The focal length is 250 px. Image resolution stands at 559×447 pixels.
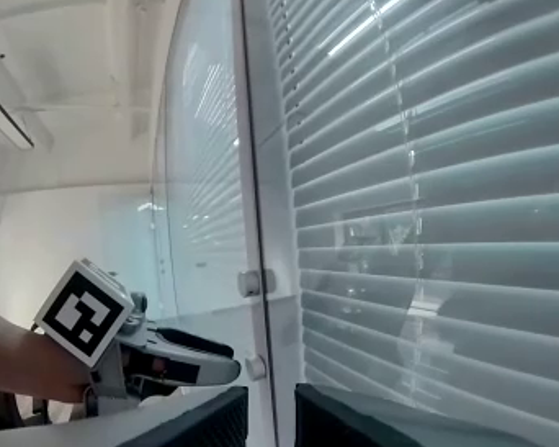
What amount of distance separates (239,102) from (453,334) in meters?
0.334

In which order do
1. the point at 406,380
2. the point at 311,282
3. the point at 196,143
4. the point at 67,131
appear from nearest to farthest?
the point at 406,380 → the point at 311,282 → the point at 196,143 → the point at 67,131

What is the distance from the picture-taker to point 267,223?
28.6cm

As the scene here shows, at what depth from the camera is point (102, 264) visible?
12.201 ft

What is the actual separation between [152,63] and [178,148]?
269.5 cm

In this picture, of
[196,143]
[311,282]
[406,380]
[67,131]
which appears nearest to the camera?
[406,380]

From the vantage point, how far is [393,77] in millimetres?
164

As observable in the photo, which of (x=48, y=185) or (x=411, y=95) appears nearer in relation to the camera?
(x=411, y=95)

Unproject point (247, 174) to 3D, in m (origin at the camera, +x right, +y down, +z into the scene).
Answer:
(-0.038, -0.060, 0.301)

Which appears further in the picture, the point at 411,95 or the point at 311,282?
the point at 311,282

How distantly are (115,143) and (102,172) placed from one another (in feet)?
2.021

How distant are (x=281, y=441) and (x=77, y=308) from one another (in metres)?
0.302

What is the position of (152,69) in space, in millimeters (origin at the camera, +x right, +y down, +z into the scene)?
(-1592, -2035, 2790)

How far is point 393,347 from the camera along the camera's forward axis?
0.166m

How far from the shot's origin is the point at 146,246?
414.6cm

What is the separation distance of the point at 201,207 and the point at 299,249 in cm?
43.0

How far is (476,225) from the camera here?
4.73 inches

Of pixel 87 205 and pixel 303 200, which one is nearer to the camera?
pixel 303 200

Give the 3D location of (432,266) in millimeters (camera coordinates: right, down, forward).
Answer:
(100, 25, 145)

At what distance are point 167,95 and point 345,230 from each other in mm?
1643

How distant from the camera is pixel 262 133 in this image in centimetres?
29.8

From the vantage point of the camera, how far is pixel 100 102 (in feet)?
10.347

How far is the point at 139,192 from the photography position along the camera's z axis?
4.275 metres
